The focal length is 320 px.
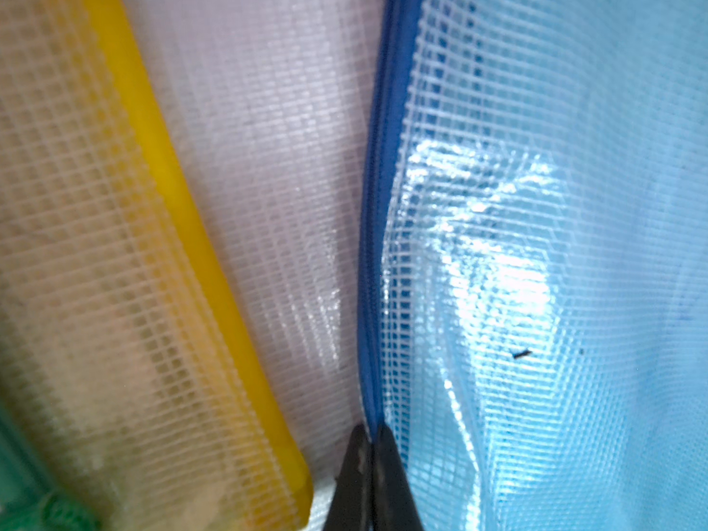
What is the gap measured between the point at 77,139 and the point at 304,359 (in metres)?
0.06

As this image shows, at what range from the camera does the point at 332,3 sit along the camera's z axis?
0.205 feet

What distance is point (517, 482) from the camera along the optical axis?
0.11 meters

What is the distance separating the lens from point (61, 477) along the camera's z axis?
0.244ft

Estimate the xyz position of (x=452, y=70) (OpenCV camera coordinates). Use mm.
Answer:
(21, -39, 68)

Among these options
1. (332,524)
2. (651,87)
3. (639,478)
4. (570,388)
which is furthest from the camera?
(639,478)

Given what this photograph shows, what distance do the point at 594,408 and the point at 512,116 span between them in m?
0.10

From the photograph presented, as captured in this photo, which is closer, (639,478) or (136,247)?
(136,247)

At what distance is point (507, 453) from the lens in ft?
0.35

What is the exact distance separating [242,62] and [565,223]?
0.09 meters

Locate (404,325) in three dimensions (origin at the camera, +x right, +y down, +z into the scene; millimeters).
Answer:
(14, 15, 85)

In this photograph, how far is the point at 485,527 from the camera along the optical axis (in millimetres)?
113

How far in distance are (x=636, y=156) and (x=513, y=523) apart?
12.5 centimetres

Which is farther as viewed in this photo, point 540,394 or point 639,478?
point 639,478

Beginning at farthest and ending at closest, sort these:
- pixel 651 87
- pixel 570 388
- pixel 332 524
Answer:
pixel 570 388
pixel 651 87
pixel 332 524

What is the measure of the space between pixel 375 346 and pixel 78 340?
0.07 m

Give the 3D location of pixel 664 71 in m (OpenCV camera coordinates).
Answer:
(0.084, -0.049, 0.083)

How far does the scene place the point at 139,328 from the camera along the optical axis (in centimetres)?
7.0

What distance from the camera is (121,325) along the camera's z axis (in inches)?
2.72

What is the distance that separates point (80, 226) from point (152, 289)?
1.6cm

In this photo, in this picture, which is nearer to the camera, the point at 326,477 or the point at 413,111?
the point at 413,111

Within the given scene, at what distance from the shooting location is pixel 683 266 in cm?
10.6

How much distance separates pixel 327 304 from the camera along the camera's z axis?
0.268ft
